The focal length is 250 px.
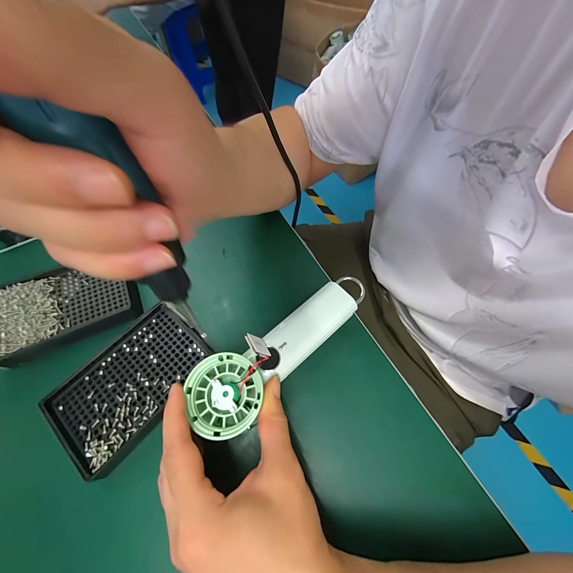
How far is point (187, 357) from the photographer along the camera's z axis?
0.835 feet

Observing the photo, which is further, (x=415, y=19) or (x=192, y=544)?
(x=415, y=19)

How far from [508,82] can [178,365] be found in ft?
1.156

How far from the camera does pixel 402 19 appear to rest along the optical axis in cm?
19.4

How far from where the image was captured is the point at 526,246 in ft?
0.693

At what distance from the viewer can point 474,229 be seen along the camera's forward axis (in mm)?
254

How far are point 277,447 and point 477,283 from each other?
10.18 inches

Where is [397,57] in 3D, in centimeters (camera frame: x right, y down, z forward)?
(9.2, -18.8, 20.9)

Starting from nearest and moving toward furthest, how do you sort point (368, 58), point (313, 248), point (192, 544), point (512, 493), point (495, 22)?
1. point (192, 544)
2. point (495, 22)
3. point (368, 58)
4. point (313, 248)
5. point (512, 493)

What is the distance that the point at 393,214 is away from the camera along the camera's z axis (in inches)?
13.19

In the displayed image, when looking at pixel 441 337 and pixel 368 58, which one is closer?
pixel 368 58

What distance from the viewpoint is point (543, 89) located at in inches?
6.60

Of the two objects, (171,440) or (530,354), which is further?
(530,354)

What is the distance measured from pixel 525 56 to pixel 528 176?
76mm

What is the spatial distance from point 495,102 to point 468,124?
21 millimetres

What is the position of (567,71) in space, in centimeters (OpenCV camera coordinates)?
(17.1, -13.1, 15.5)

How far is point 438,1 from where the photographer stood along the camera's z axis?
174mm

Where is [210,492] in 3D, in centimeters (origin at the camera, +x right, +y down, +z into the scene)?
(-4.6, 12.5, 15.4)

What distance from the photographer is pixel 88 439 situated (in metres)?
0.223

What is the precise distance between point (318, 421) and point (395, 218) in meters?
0.264

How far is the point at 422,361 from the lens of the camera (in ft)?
1.292

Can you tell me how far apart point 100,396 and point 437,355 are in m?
0.435

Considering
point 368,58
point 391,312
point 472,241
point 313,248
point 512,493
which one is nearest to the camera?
point 368,58
